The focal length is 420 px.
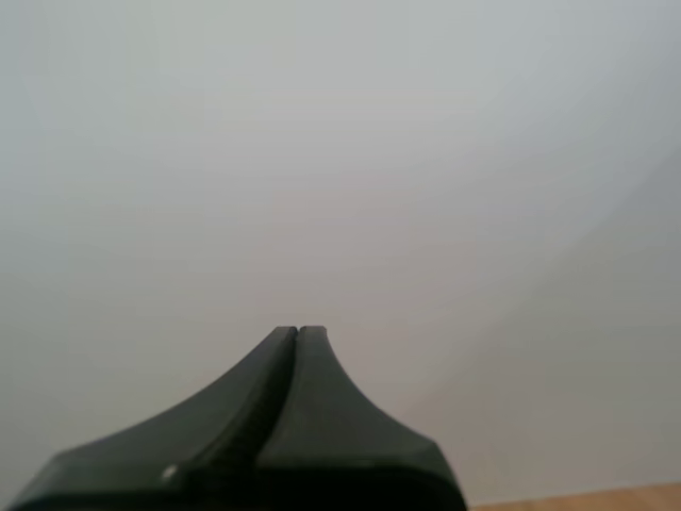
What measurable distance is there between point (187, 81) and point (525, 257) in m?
0.449

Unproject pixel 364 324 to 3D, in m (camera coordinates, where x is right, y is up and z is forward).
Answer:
(0.020, -0.084, 0.502)

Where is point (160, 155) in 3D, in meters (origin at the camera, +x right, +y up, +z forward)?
(-0.221, 0.115, 0.483)

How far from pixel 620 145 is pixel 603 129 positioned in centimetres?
2.8

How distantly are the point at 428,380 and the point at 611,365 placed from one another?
8.95 inches

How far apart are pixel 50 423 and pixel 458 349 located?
0.510 metres

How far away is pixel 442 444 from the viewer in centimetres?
51.2

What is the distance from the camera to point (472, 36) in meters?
0.480

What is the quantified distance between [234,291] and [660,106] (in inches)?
21.77

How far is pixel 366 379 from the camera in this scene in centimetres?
50.6

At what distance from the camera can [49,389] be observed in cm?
50.2

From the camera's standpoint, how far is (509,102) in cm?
48.5

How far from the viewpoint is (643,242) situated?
49.6cm

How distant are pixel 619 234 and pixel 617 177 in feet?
0.227

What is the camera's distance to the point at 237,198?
1.604 ft

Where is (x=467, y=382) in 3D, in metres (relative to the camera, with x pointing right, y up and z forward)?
(0.147, -0.158, 0.507)

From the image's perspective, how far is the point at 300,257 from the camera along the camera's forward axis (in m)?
0.495

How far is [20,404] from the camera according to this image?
50.2 cm
